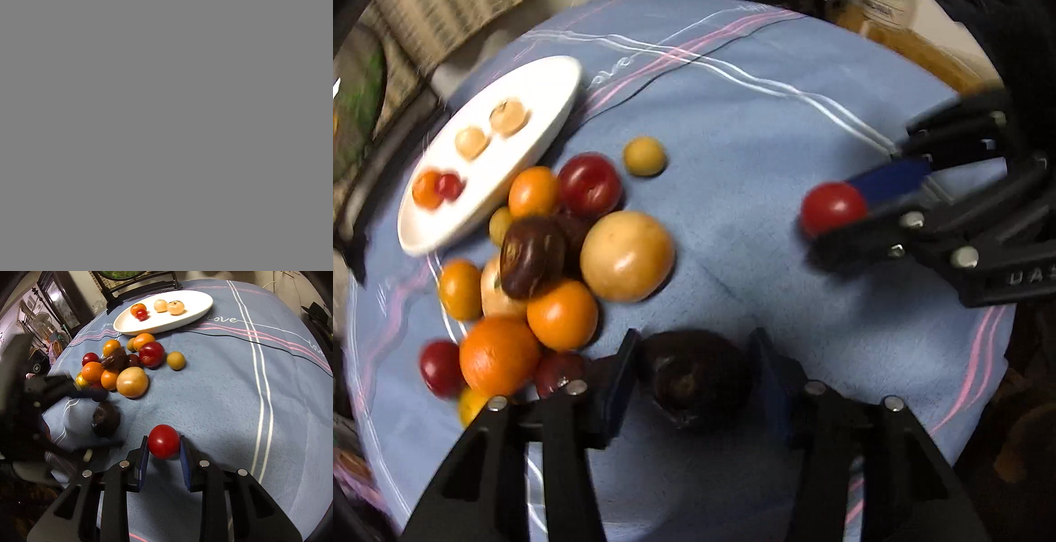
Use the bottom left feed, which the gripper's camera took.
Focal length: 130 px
**width check, the large yellow fruit at (132,382) vs 1.9 cm: is it wider
Yes or no?**
yes

**Please compute the straight-line distance between the lone small yellow fruit at (176,360) and the large yellow fruit at (132,382). No need to be exact. Use a full sentence.**
The straight-line distance between the lone small yellow fruit at (176,360) and the large yellow fruit at (132,382) is 6 cm.

**farther from camera: the large yellow fruit at (132,382) or the white oval plate at (187,316)? Use a full sentence.**
Comparing how far the large yellow fruit at (132,382) and the white oval plate at (187,316) are from the camera, the farther is the white oval plate.

